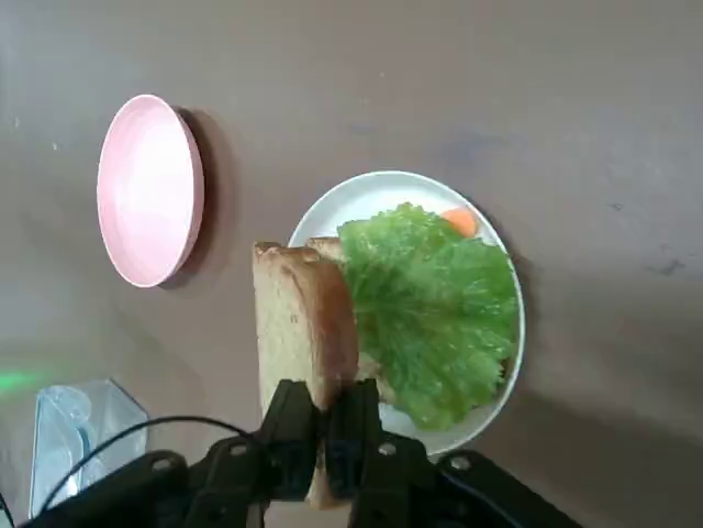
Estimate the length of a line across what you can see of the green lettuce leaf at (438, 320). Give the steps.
Real size ≈ 12.2 cm
Opposite edges: (411, 206), (462, 420)
Size in pixels = √((462 − 411)² + (420 − 206)²) = 220 px
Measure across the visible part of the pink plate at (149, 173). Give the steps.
Real size ≈ 19.4 cm
Opposite edges: (150, 95), (150, 286)
Size in pixels = 286 − 95 = 191 px
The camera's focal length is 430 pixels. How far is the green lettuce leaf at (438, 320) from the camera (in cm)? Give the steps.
Distance from the camera = focal length × real size / size in pixels = 430 × 12.2 / 220 = 23.8 cm
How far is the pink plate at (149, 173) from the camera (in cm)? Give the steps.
Distance from the camera = focal length × real size / size in pixels = 430 × 19.4 / 191 = 43.7 cm
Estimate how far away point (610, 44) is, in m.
0.212
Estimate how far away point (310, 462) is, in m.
0.109
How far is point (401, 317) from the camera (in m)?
0.237
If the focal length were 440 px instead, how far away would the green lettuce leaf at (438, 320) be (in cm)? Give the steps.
Distance from the camera = focal length × real size / size in pixels = 440 × 12.2 / 220 = 24.4 cm
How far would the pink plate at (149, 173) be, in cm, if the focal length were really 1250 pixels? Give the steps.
Distance from the camera = focal length × real size / size in pixels = 1250 × 19.4 / 191 = 127.0 cm
